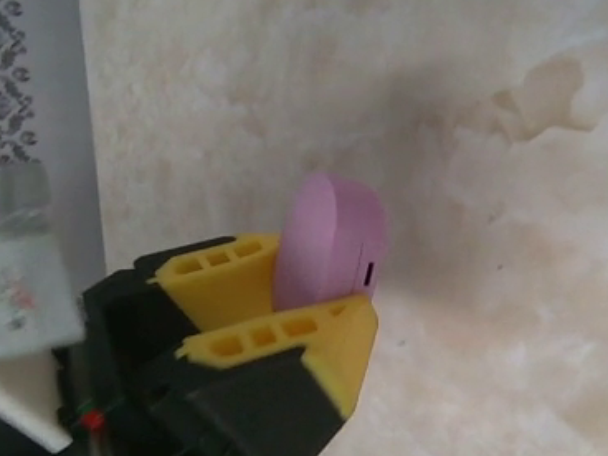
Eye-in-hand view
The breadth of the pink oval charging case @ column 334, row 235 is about 4 centimetres.
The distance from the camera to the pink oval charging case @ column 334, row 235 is 21 centimetres.
